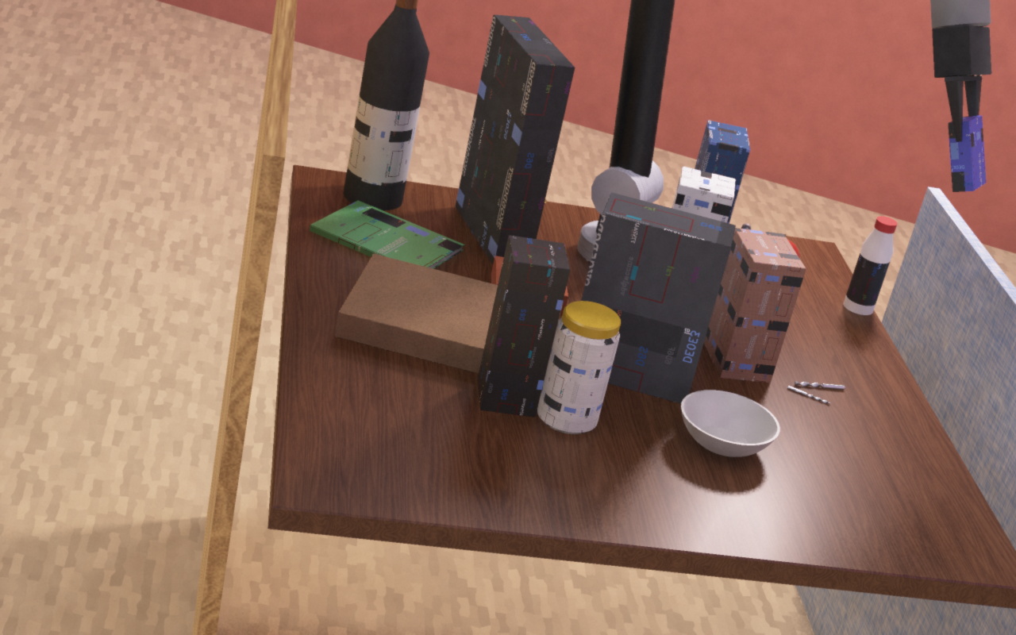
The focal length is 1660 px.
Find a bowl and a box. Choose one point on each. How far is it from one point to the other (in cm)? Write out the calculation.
Bowl: pixel (729, 422), depth: about 203.1 cm
Box: pixel (657, 290), depth: about 200.7 cm
Difference in the image plane: about 18.5 cm
Depth difference = 203.1 - 200.7 = 2.4 cm
Straight-line distance = sqrt(difference in the image plane^2 + depth difference^2) = sqrt(18.5^2 + 2.4^2) = 18.7 cm
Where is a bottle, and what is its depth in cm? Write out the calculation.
Position in the image: (871, 267)
Edges: (856, 313), (888, 217)
Apparent size = sqrt((888 - 856)^2 + (313 - 217)^2) = 101 px
Real size: about 14.9 cm
Depth = focal length * real size / apparent size = 1660 * 14.9 / 101 = 244.9 cm
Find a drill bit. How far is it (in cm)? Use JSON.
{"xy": [822, 385], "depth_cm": 217.6}
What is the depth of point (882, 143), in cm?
453.6
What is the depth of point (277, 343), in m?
3.337
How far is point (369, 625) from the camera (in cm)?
261.6
